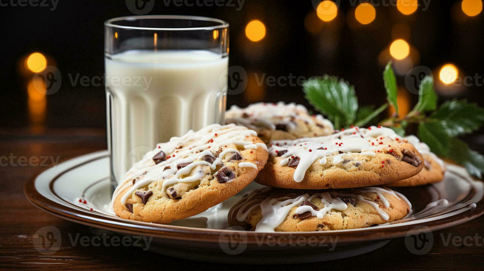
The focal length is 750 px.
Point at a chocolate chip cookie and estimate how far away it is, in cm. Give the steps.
Position in the image: (317, 210)
Endpoints: (228, 214), (410, 205)
Apparent span = √((410 − 228)² + (214 − 205)²) = 182 px
Physical span ≈ 8.8 cm
Distance = focal length × physical span ÷ apparent span = 750 × 8.8 ÷ 182 = 36.3 cm
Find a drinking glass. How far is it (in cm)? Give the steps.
Position in the image: (161, 82)
Endpoints: (111, 185), (199, 17)
Apparent span = √((199 − 111)² + (185 − 17)²) = 190 px
Physical span ≈ 10.9 cm
Distance = focal length × physical span ÷ apparent span = 750 × 10.9 ÷ 190 = 43.0 cm
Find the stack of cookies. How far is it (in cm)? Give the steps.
Position in the image: (284, 168)
Endpoints: (127, 177), (444, 168)
Apparent span = √((444 − 127)² + (177 − 168)²) = 317 px
Physical span ≈ 15.6 cm
Distance = focal length × physical span ÷ apparent span = 750 × 15.6 ÷ 317 = 36.9 cm
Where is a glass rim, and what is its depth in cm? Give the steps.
Position in the image: (175, 17)
Endpoints: (105, 21), (228, 23)
Apparent span = √((228 − 105)² + (23 − 21)²) = 123 px
Physical span ≈ 7.3 cm
Distance = focal length × physical span ÷ apparent span = 750 × 7.3 ÷ 123 = 44.5 cm
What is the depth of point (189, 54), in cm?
43.2
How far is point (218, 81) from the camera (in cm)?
44.3
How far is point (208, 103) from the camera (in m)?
0.444
